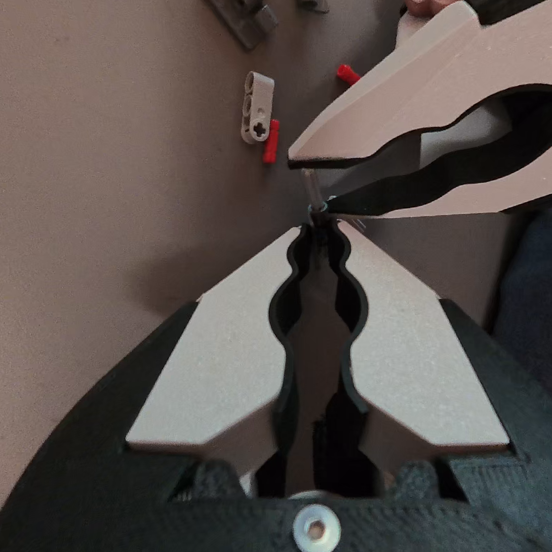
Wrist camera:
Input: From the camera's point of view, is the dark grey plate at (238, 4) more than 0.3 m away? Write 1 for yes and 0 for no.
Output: 0
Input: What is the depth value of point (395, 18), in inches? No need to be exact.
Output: Along the camera's viewing axis, point (395, 18) is 6 in out.
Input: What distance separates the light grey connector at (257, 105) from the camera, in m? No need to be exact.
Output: In camera coordinates, the light grey connector at (257, 105) has a depth of 0.13 m.
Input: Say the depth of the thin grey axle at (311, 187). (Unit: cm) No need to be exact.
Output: The thin grey axle at (311, 187) has a depth from the camera of 14 cm.
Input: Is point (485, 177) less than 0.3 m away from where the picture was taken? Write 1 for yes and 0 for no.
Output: 1
